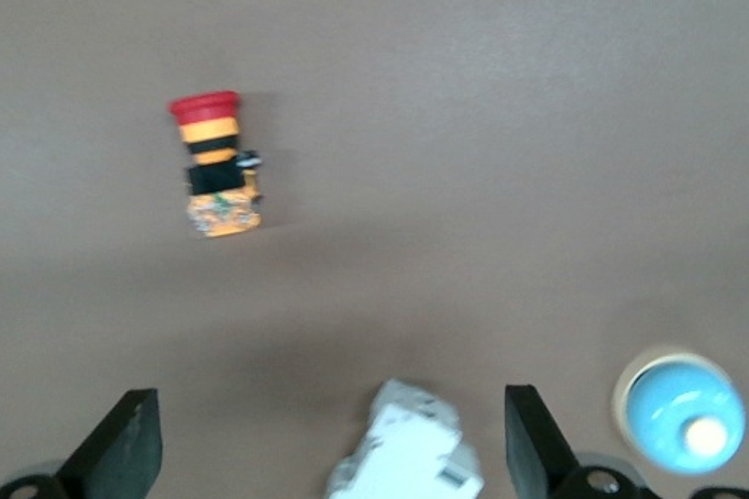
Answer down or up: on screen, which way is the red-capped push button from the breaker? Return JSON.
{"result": "up"}
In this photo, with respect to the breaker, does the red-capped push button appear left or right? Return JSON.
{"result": "left"}
